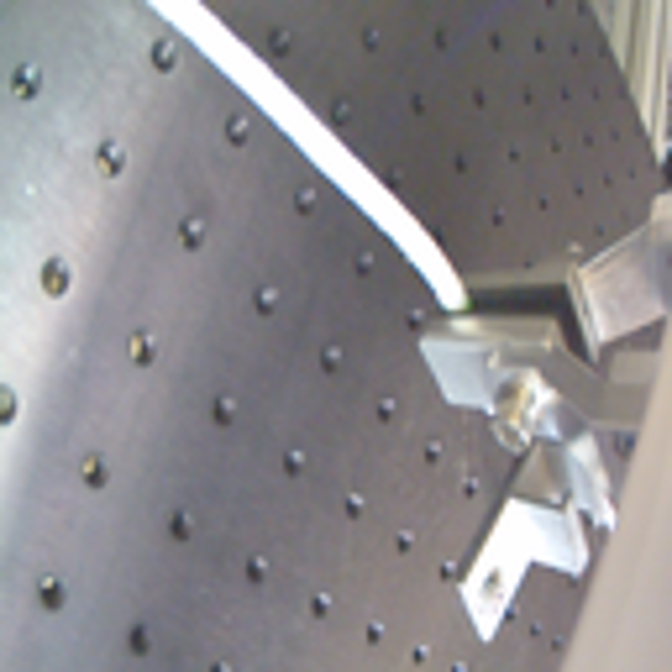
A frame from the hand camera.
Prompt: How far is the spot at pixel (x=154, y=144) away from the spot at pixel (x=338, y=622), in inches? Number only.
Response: 4

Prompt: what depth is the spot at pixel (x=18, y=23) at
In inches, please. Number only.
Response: 4

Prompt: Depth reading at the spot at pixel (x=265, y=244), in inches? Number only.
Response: 6

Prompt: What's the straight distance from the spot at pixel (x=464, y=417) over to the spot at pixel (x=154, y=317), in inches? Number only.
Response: 4

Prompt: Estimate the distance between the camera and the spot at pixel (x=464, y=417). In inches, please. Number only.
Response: 7

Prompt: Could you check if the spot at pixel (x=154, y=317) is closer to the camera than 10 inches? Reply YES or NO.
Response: YES

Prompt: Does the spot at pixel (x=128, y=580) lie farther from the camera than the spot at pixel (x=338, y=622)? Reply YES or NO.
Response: NO

